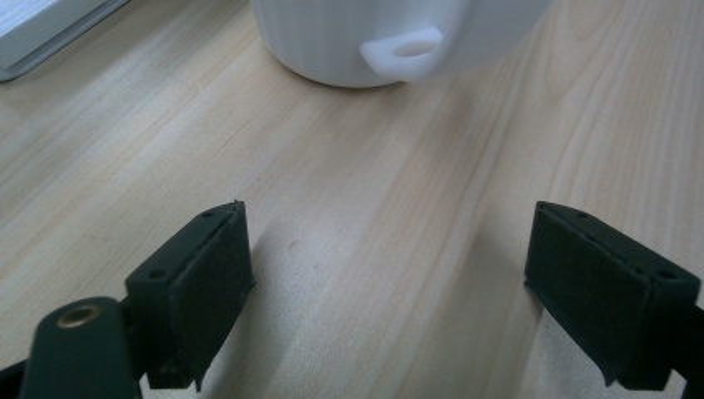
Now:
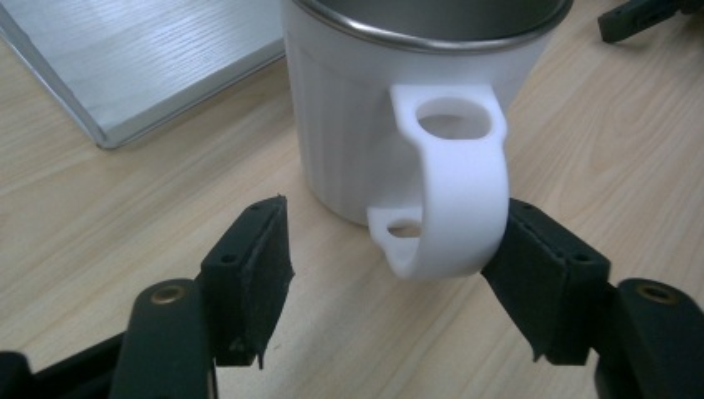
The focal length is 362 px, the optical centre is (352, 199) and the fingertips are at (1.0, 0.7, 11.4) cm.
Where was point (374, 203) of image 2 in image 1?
[370, 37]
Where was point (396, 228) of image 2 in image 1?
[404, 51]
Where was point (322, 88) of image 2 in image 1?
out of view
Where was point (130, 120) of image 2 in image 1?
[11, 35]
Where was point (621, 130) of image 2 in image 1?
out of view
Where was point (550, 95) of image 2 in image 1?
out of view
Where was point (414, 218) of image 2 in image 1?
[425, 39]
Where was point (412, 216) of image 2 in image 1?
[423, 38]
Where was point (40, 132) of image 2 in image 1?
out of view
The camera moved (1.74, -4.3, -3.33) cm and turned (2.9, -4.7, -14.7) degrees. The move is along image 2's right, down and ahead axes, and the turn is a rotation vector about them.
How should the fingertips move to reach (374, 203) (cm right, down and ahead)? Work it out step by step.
Match in image 1: (370, 37)
Lens distortion: small
Without the rotation = (370, 37) rotated by (-2.9, 4.7, 14.7) degrees = (437, 70)
Disparity in y = 70 - 203 = -133 px
Pixels from centre = 70 - 199 = -129 px
Depth = (focal length × move down - pixels from centre × move ahead) / disparity = (362 × (-4.3) - (-129) × (-3.33)) / (-133) = (-1556.6 - 429.57) / (-133) = -1986.17 / (-133) = 14.9 cm
Right of the camera = (x - centre x) × depth / focal length = (374 - 352) × 14.9 / 362 = 0.9 cm
Down from the camera = (y - centre y) × depth / focal length = (203 - 199) × 14.9 / 362 = 0.2 cm
From the fingertips = (right, down, depth) - fingertips = (0.9, 0.2, 14.9) - (1.0, 0.7, 11.4) = (-0.1, -0.5, 3.5) cm
Would closing now pinch that exact spot? no
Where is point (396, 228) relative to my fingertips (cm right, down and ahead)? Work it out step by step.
Match in image 1: (404, 51)
Lens distortion: small
Without the rotation = (404, 51) rotated by (-2.9, 4.7, 14.7) degrees = (467, 91)
Disparity in y = 91 - 228 = -137 px
Pixels from centre = 91 - 199 = -108 px
Depth = (focal length × move down - pixels from centre × move ahead) / disparity = (362 × (-4.3) - (-108) × (-3.33)) / (-137) = (-1556.6 - 359.64) / (-137) = -1916.24 / (-137) = 14.0 cm
Right of the camera = (x - centre x) × depth / focal length = (396 - 352) × 14.0 / 362 = 1.7 cm
Down from the camera = (y - centre y) × depth / focal length = (228 - 199) × 14.0 / 362 = 1.1 cm
From the fingertips = (right, down, depth) - fingertips = (1.7, 1.1, 14.0) - (1.0, 0.7, 11.4) = (0.7, 0.4, 2.6) cm
Would closing now pinch that exact spot? no
